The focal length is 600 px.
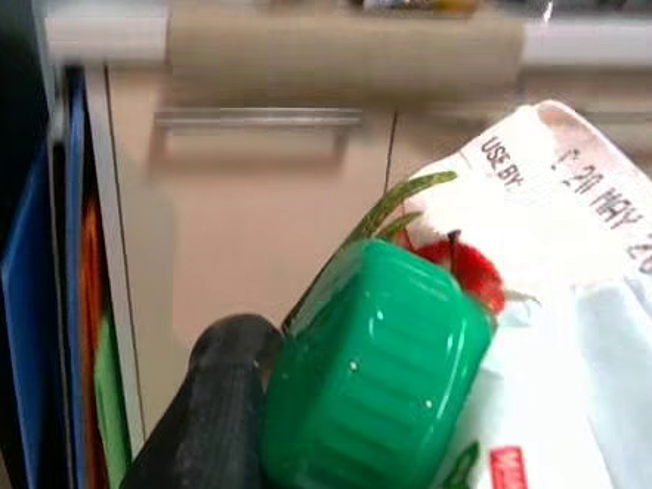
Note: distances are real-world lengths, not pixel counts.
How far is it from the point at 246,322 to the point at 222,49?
51.8 cm

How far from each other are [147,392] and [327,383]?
0.727 m

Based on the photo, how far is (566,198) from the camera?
0.081 meters

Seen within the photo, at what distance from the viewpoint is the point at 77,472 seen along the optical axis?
2.085 ft

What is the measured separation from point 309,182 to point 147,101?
0.616ft

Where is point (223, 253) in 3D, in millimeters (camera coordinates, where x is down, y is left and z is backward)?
(11, 115, -667)

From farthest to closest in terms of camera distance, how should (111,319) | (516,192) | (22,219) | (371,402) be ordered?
(111,319)
(22,219)
(516,192)
(371,402)

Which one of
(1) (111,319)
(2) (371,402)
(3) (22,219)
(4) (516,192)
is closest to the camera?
(2) (371,402)

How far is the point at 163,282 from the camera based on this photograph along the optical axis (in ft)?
2.183

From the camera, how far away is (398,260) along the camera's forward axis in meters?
0.067

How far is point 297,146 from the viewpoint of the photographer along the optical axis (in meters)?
0.631

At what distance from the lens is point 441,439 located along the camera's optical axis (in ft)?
0.201

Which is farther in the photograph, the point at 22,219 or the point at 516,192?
the point at 22,219

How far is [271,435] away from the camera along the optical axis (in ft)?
0.209

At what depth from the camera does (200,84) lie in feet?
1.869

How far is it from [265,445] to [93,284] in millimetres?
602

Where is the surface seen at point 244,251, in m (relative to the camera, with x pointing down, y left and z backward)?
(0.009, 0.092, -0.672)

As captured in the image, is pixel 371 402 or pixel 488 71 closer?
pixel 371 402

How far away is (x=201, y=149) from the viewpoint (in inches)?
23.95

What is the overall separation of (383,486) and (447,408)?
10mm

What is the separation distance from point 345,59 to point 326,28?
1.33 inches

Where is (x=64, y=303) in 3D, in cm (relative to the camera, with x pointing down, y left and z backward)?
(5.7, 25.2, -55.4)

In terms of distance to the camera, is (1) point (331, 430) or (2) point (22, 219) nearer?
(1) point (331, 430)
